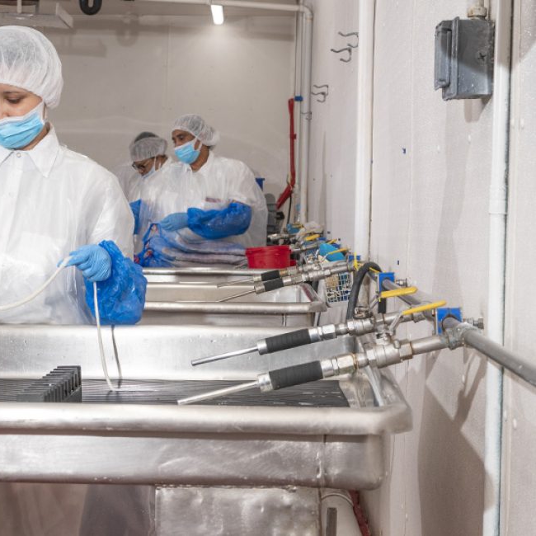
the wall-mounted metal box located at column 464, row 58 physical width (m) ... 0.11
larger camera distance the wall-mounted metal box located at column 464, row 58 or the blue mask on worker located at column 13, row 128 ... blue mask on worker
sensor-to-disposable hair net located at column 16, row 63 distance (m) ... 3.29
